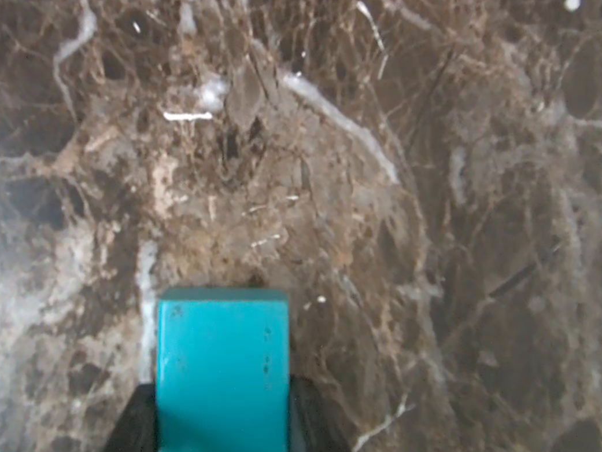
Prompt: Which is the closer of the two, the spot at pixel [408, 445] or the spot at pixel [234, 400]?
A. the spot at pixel [408, 445]
B. the spot at pixel [234, 400]
Response: B. the spot at pixel [234, 400]

Prompt: What is the depth value of the spot at pixel [167, 230]?
A. 14.0 centimetres
B. 9.7 centimetres
Response: B. 9.7 centimetres

Prompt: Calculate the distance from the spot at pixel [384, 444] to the spot at pixel [298, 146].
A. 14.5 centimetres
B. 7.8 centimetres
Response: B. 7.8 centimetres

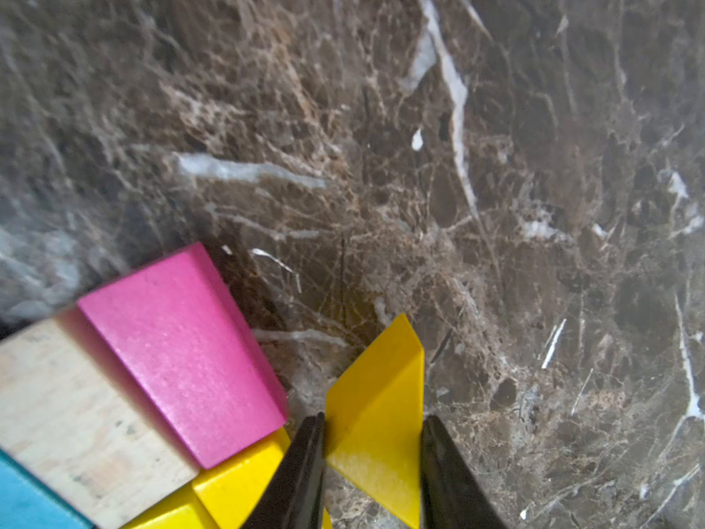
Prompt: Which is the closer of the two, the spot at pixel [292, 196] or the spot at pixel [437, 308]?
A. the spot at pixel [437, 308]
B. the spot at pixel [292, 196]
Response: B. the spot at pixel [292, 196]

Prompt: What is the depth value of the spot at pixel [290, 393]?
A. 11.3 centimetres
B. 22.8 centimetres
Response: A. 11.3 centimetres

Prompt: Calculate the distance from the spot at pixel [518, 387] to the spot at pixel [525, 20].
A. 28.6 centimetres
B. 4.1 centimetres
C. 14.9 centimetres
D. 7.8 centimetres
Response: C. 14.9 centimetres

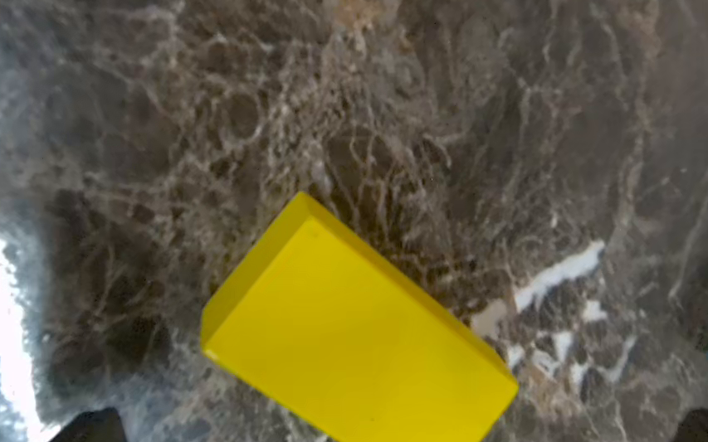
Prompt: What is the depth value of the spot at pixel [307, 249]?
A. 10.2 centimetres
B. 49.3 centimetres
C. 22.5 centimetres
D. 108.2 centimetres
Response: A. 10.2 centimetres

Prompt: Calculate the distance from the spot at pixel [662, 334] to the spot at pixel [68, 405].
A. 14.1 centimetres
B. 29.1 centimetres
C. 59.9 centimetres
Response: A. 14.1 centimetres

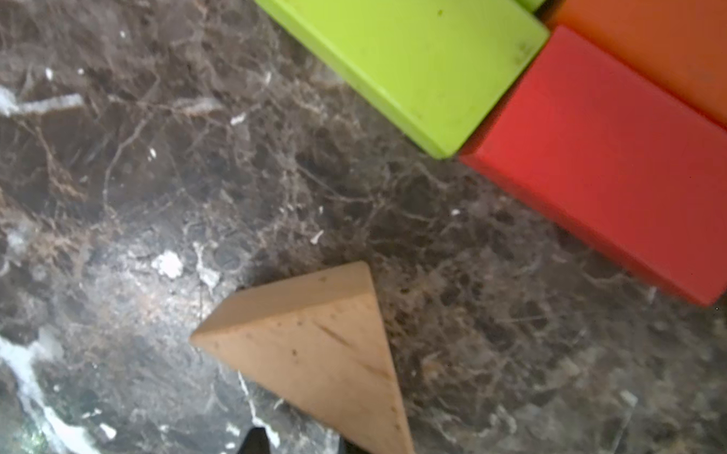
Prompt: What is the depth value of the spot at pixel [156, 60]?
A. 43.8 centimetres
B. 20.0 centimetres
C. 9.1 centimetres
Response: C. 9.1 centimetres

Prompt: Calculate the distance from the spot at pixel [604, 393] to the spot at pixel [505, 45].
A. 4.4 centimetres
B. 9.0 centimetres
Response: B. 9.0 centimetres

